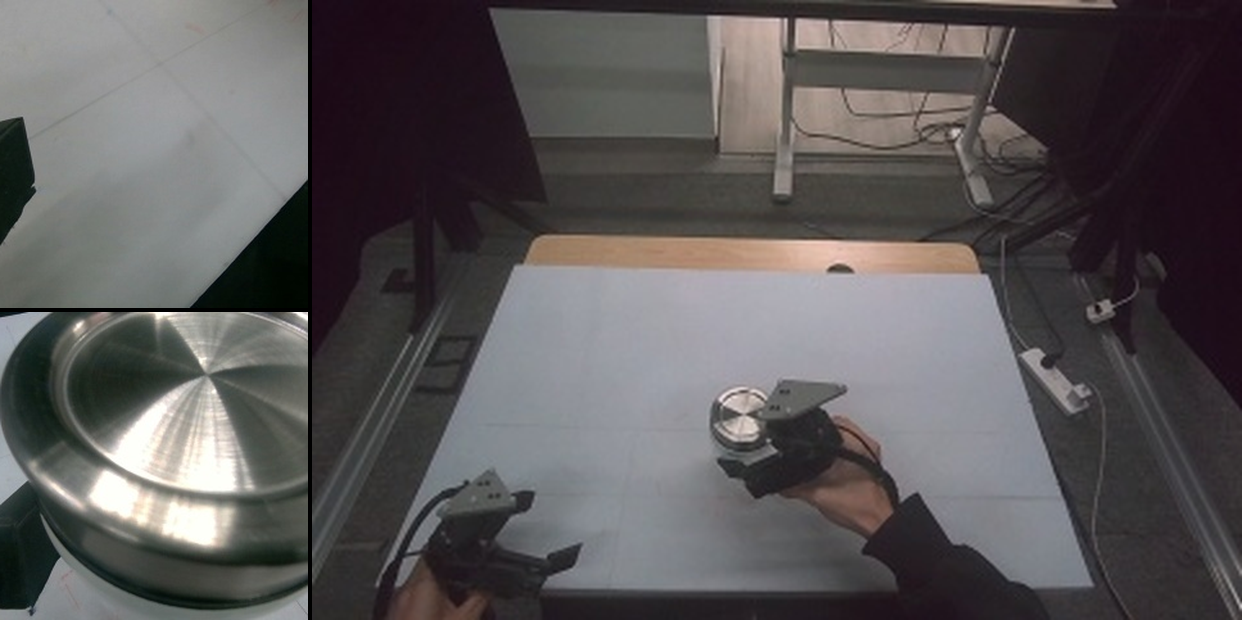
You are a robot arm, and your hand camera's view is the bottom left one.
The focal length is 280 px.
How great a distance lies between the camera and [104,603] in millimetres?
158

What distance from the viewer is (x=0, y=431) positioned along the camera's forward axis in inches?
9.49

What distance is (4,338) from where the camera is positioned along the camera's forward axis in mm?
335

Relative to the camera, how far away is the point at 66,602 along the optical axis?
0.523 feet
